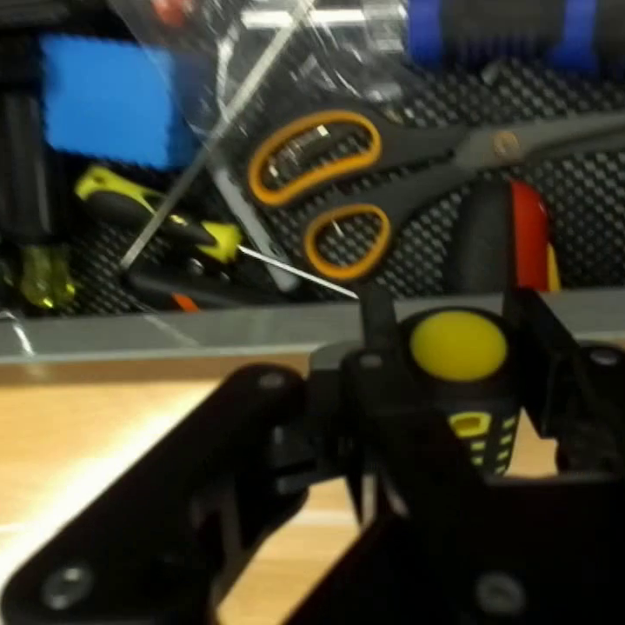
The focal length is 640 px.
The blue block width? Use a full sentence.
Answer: The breadth of the blue block is about 6.5 centimeters.
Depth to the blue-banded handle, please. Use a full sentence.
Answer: Along the camera's viewing axis, the blue-banded handle is 26.9 centimeters out.
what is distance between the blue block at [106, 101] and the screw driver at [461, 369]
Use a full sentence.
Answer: The distance separating the blue block and the screw driver is roughly 24.2 centimeters.
